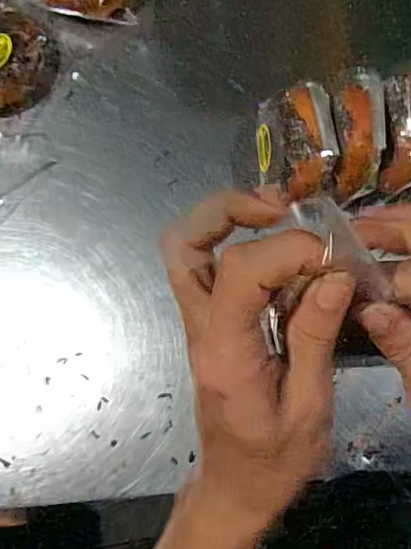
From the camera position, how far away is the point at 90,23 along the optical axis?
538mm

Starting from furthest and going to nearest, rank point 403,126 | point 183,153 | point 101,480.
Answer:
point 183,153
point 101,480
point 403,126

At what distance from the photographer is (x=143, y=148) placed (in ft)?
1.72

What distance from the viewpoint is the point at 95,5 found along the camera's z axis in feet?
1.73

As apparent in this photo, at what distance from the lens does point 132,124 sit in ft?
1.75

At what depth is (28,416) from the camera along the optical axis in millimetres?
497

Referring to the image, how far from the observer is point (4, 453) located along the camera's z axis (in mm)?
491

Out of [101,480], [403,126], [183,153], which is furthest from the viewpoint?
[183,153]

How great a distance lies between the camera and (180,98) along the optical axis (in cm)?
52.9

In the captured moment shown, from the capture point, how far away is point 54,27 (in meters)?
0.53

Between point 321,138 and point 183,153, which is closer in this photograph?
point 321,138

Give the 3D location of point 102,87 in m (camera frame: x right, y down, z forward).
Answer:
(-0.092, -0.175, 0.541)

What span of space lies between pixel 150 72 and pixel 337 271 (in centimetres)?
40.1

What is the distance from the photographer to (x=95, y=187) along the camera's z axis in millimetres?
524

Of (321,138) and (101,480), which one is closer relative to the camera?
(321,138)

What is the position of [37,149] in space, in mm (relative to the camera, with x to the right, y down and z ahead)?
(-149, -114, 535)

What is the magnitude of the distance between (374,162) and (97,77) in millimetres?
282

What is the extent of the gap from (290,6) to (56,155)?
26.4 centimetres

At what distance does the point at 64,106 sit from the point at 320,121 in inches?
9.92

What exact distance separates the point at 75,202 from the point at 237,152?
0.509 ft

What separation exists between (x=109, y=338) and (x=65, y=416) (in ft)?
0.25

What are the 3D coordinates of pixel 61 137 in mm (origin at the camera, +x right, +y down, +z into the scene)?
(-128, -125, 536)
